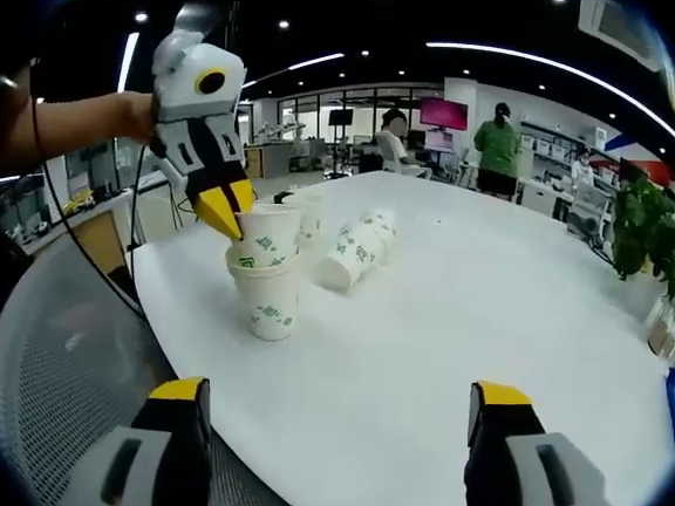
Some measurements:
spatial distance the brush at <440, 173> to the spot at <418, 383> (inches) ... no brush in view
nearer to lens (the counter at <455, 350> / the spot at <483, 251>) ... counter at <455, 350>
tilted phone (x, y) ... no tilted phone visible
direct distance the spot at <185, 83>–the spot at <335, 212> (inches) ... 19
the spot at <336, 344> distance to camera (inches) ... 9
